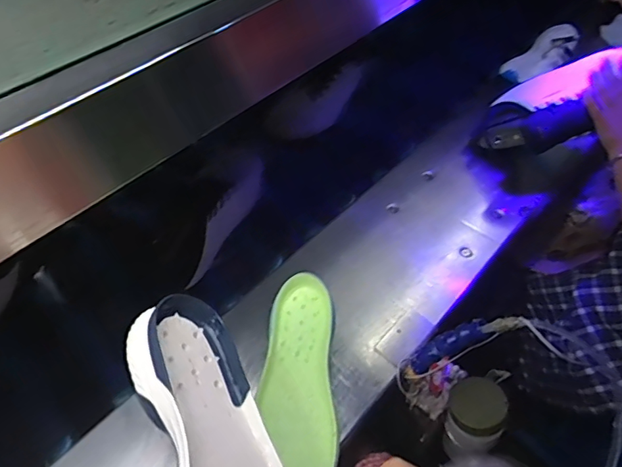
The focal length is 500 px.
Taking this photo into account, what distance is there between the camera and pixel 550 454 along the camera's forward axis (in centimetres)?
125.1

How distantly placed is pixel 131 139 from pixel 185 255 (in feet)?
0.627

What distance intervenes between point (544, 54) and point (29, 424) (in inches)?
46.44

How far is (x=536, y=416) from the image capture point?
123.4 cm

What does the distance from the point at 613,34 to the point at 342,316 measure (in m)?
1.138

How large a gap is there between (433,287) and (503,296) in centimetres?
33.7

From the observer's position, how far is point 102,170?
2.286ft

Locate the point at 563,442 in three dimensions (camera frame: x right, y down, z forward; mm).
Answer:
(609, 504, 1226)

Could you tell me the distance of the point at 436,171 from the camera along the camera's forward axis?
92.9 centimetres

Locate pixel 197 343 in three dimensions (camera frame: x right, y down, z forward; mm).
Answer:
(-113, 109, 509)

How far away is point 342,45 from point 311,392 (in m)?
0.680

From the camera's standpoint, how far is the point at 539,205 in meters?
0.854

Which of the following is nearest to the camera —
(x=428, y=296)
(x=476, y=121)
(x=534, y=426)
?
(x=428, y=296)

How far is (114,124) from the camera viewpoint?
0.733 meters

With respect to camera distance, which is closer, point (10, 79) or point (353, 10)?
point (10, 79)

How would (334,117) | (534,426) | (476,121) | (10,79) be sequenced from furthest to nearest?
(534,426) → (334,117) → (476,121) → (10,79)

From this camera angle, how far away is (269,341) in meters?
0.691

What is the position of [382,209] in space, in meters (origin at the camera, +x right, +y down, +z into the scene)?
(0.125, -0.042, 0.871)

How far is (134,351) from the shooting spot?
465mm

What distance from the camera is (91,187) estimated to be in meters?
0.662

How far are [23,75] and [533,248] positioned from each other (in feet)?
3.077

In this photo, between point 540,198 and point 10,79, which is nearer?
point 10,79

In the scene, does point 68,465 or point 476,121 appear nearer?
point 68,465
